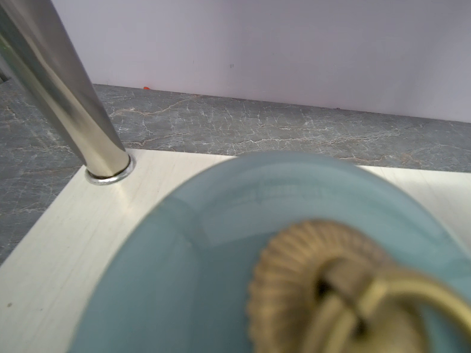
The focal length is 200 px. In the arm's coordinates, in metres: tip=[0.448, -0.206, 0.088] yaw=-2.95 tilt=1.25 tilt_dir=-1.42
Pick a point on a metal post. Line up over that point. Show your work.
Metal post: at (34, 51)
Spot straight below the gripper: (251, 321)
Error right in the picture ≈ -0.107 m
Error up in the picture ≈ 0.064 m
Picture right, in the arm's axes = (cos(yaw), sin(yaw)) = (cos(-2.95), sin(-2.95)) = (-0.982, -0.190)
Picture up, in the arm's axes = (-sin(yaw), cos(yaw)) = (0.190, -0.982)
Move = error right * picture right + error up * picture up = -0.107 * (-0.982, -0.190) + 0.064 * (0.190, -0.982) = (0.117, -0.043) m
New position = tip + move = (0.448, -0.206) + (0.117, -0.043) = (0.565, -0.249) m
Distance to move = sqrt(0.117^2 + (-0.043)^2) = 0.125 m
Lined up to begin with (within 0.02 m)? 0.125 >= 0.02, so no
